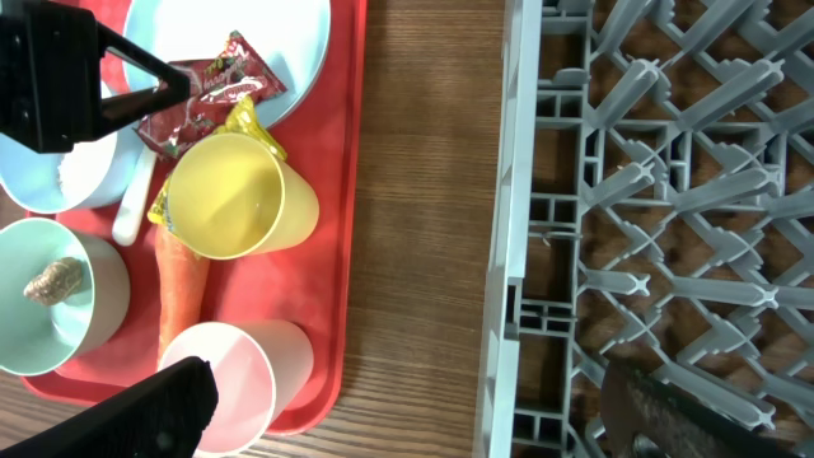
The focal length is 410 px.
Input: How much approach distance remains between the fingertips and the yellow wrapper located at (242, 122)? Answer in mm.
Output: 224
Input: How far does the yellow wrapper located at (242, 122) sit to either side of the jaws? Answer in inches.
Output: left 4.6
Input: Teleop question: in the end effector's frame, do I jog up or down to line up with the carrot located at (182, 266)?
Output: down
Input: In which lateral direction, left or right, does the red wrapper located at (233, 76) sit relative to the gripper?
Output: left
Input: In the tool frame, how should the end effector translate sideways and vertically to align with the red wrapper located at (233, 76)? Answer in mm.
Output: left 128, up 46
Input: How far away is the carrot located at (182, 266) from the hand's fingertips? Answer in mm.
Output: 262
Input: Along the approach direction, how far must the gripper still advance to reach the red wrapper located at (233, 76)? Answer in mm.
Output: 252
